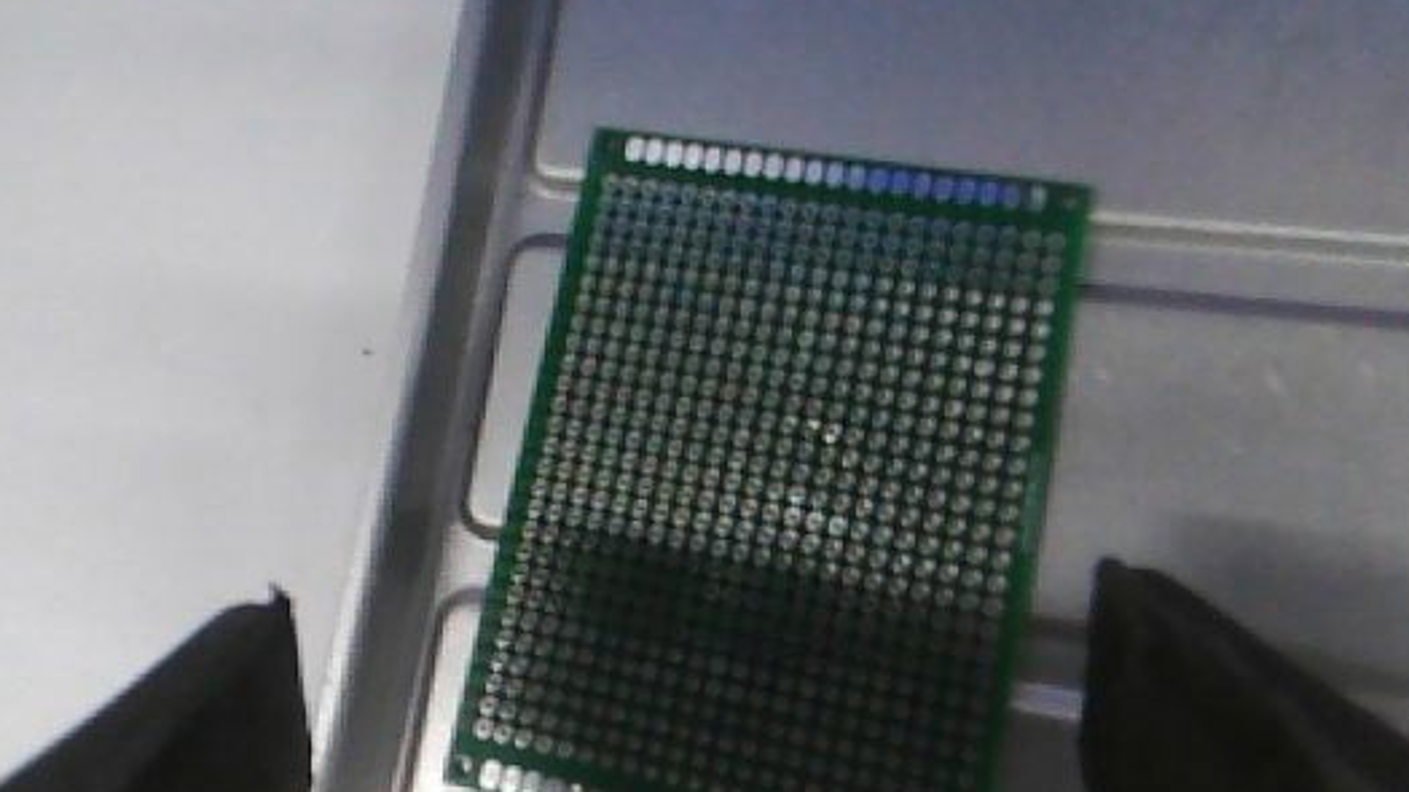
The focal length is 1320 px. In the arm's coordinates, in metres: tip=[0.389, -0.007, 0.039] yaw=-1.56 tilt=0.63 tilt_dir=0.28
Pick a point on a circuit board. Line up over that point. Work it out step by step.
Circuit board: at (785, 519)
Spot straight below the gripper: (757, 680)
Offset right in the picture: about 0.004 m
Offset up in the picture: about 0.018 m
Picture right, in the arm's axes = (cos(yaw), sin(yaw)) = (cos(-1.56), sin(-1.56)) = (0.011, -1.000)
Picture up, in the arm's axes = (-sin(yaw), cos(yaw)) = (1.000, 0.011)
Move = offset right * picture right + offset up * picture up = 0.004 * (0.011, -1.000) + 0.018 * (1.000, 0.011) = (0.018, -0.004) m
Target = tip + move = (0.389, -0.007) + (0.018, -0.004) = (0.407, -0.011) m
Distance to move = sqrt(0.018^2 + (-0.004)^2) = 0.018 m
Already lined up (within 0.02 m)? 0.018 < 0.02, so yes
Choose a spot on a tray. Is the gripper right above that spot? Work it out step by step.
Tray: at (422, 519)
Spot straight below the gripper: (757, 680)
Offset right in the picture: about -0.041 m
Offset up in the picture: about 0.019 m
Picture right, in the arm's axes = (cos(yaw), sin(yaw)) = (cos(-1.56), sin(-1.56)) = (0.011, -1.000)
Picture up, in the arm's axes = (-sin(yaw), cos(yaw)) = (1.000, 0.011)
Move = offset right * picture right + offset up * picture up = -0.041 * (0.011, -1.000) + 0.019 * (1.000, 0.011) = (0.019, 0.041) m
Target = tip + move = (0.389, -0.007) + (0.019, 0.041) = (0.408, 0.034) m
Distance to move = sqrt(0.019^2 + 0.041^2) = 0.045 m
Lined up (within 0.02 m)? 0.045 >= 0.02, so no
